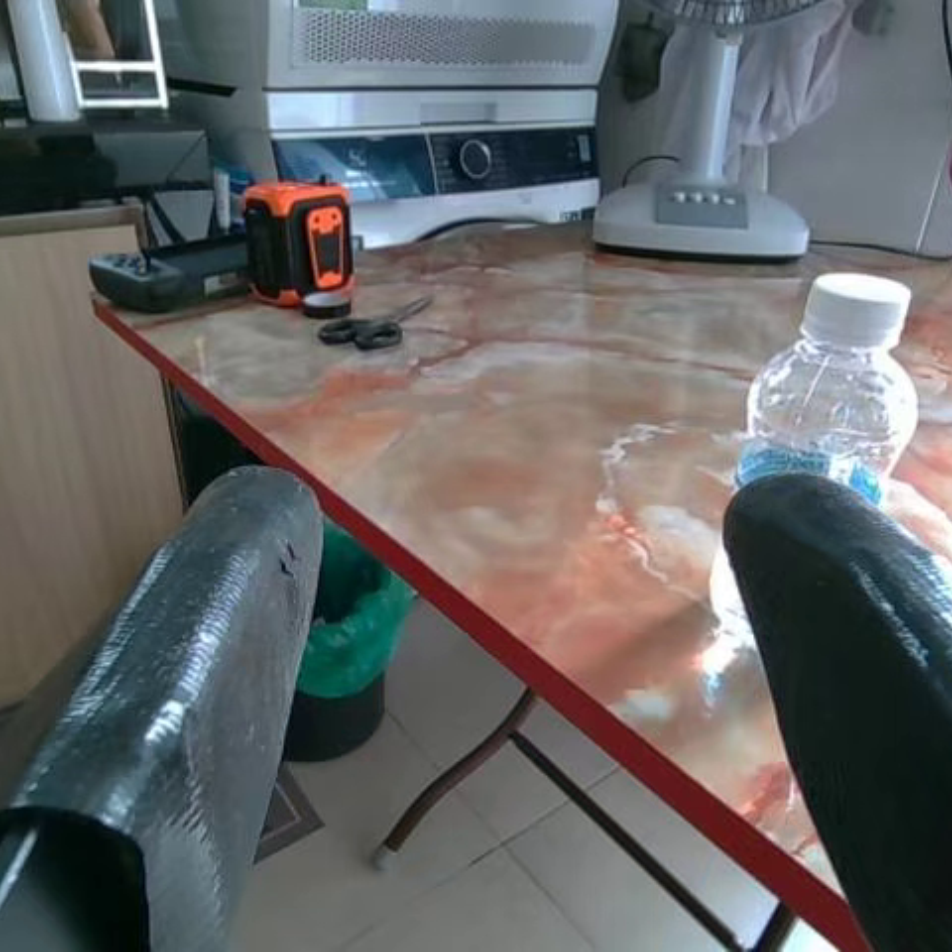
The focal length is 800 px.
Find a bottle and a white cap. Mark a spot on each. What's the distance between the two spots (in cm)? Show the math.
Bottle: pixel (832, 405), depth ≈ 26.0 cm
White cap: pixel (853, 308), depth ≈ 24.8 cm
Gap in the image plane ≈ 2.9 cm
Depth gap = 26.0 - 24.8 = 1.2 cm
Distance = √(gap in the image plane² + depth gap²) = √(2.9² + 1.2²) = 3.1 cm
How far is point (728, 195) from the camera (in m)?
0.86
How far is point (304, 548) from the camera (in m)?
0.09
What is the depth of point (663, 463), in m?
0.43
